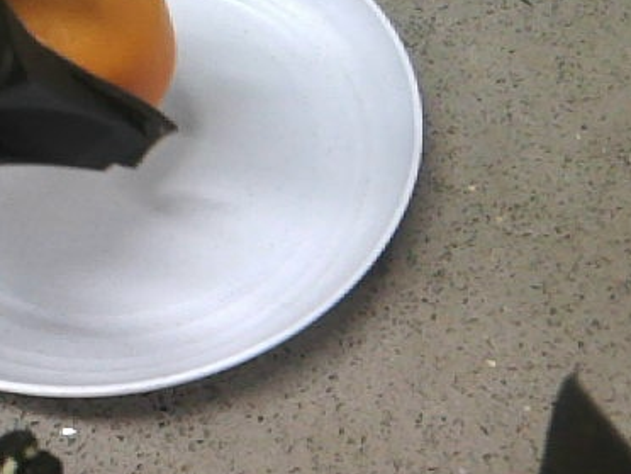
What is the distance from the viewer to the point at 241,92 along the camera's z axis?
34.4 cm

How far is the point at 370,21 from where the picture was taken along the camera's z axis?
1.102 ft

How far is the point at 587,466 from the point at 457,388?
0.609ft

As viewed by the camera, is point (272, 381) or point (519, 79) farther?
point (519, 79)

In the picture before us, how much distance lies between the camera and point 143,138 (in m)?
0.251

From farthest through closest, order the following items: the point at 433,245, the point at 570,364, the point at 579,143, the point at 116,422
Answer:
the point at 579,143 → the point at 433,245 → the point at 570,364 → the point at 116,422

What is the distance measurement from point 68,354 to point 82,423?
0.023 meters

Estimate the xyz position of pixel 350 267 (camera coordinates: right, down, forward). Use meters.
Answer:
(0.011, 0.010, 0.276)

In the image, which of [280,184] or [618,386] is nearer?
[618,386]

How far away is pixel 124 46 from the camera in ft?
0.827

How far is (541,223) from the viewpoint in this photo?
0.323m

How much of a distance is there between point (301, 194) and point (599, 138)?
0.127 m

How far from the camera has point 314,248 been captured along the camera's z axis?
0.298 m

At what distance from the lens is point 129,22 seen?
0.253 metres

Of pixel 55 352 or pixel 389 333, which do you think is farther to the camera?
pixel 389 333

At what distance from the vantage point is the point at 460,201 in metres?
0.326

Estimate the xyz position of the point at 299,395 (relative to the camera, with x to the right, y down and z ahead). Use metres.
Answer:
(-0.005, 0.053, 0.278)

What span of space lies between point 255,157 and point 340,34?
63 millimetres

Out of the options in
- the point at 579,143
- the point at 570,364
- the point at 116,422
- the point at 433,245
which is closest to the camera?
the point at 116,422

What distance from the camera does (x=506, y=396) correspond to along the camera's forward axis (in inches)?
11.13

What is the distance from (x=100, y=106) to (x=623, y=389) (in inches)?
7.64

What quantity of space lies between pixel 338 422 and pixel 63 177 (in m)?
0.140

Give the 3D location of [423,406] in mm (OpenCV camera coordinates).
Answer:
(36, 56, 279)
